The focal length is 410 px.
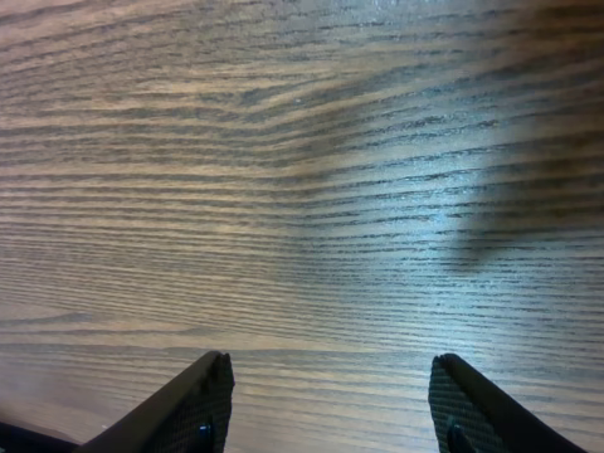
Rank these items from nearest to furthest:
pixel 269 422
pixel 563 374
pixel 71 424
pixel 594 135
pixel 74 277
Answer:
pixel 594 135 → pixel 563 374 → pixel 74 277 → pixel 269 422 → pixel 71 424

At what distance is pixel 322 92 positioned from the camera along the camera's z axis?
86 mm

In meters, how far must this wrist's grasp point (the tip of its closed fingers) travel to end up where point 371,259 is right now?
0.033

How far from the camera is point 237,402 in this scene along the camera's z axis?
20.3 cm

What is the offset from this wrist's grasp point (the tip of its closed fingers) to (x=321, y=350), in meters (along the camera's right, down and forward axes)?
(0.001, 0.010, 0.053)

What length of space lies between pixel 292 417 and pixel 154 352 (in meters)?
0.073

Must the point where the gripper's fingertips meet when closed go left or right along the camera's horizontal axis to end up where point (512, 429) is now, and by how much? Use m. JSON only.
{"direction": "right", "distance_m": 0.024}

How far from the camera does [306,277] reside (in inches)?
4.93

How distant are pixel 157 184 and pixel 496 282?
0.322 feet

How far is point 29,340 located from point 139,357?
0.088m

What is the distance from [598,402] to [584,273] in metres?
0.053

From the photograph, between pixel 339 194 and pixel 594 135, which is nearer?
pixel 594 135

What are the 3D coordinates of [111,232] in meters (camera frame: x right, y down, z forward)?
(-0.067, 0.002, 0.148)

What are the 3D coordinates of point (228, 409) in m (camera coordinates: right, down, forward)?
(-0.017, 0.044, 0.099)

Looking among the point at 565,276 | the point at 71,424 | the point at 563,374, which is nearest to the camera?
the point at 565,276

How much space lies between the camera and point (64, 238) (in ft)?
0.532

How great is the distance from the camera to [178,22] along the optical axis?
8.8 centimetres

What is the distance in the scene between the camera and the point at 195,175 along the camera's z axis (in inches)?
4.54

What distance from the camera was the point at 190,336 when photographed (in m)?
0.176

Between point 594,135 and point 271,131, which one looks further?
point 271,131

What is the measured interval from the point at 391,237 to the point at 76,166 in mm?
100

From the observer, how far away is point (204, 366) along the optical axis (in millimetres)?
83

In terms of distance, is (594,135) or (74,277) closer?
(594,135)

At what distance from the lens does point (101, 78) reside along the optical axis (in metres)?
0.106

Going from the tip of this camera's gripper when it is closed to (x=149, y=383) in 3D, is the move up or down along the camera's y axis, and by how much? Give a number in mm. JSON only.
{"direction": "down", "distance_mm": 51}

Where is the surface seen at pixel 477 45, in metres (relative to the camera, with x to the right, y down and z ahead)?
(0.031, -0.032, 0.070)

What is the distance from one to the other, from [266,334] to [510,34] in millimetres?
124
